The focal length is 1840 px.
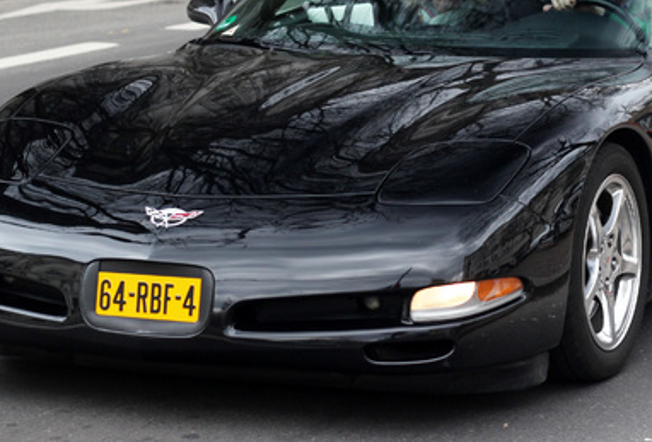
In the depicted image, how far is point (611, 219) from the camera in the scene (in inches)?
216

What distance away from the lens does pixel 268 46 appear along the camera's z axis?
20.6 feet

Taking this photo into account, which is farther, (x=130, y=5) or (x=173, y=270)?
(x=130, y=5)

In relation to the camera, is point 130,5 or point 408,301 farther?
point 130,5

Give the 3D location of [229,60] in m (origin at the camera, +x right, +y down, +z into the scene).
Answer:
(-0.32, -0.53, 6.12)

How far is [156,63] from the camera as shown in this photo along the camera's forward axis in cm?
620

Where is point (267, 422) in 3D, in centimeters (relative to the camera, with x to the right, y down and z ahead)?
(-16, 56, 516)

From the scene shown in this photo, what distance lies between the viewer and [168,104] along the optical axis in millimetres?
5659

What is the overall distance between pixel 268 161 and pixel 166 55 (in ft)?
4.34

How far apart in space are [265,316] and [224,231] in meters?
0.25

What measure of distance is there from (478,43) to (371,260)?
145 centimetres

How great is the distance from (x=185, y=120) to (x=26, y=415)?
3.22 feet

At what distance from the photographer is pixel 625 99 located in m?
5.55

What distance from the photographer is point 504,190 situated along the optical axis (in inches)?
197

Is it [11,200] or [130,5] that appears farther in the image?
[130,5]

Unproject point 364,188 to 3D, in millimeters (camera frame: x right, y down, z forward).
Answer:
(105, -89, 5027)

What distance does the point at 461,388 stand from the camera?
16.6 ft

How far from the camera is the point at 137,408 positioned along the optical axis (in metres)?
5.28

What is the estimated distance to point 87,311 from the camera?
197 inches

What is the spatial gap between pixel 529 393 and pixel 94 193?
1.40m

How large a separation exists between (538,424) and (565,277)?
16.6 inches
